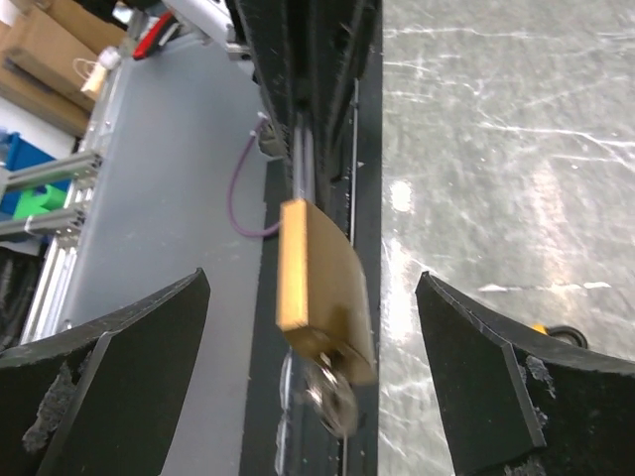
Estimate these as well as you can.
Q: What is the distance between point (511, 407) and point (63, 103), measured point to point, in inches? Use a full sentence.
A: The actual distance between point (511, 407) and point (63, 103) is close to 101.9 inches.
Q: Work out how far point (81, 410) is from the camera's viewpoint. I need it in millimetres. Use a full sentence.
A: Point (81, 410) sits 74 millimetres from the camera.
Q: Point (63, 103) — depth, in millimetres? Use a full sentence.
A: From the lens, point (63, 103) is about 2085 millimetres away.
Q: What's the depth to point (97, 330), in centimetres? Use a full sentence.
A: Looking through the camera, point (97, 330) is about 9.0 centimetres away.
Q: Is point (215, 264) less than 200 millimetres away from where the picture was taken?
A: Nope.
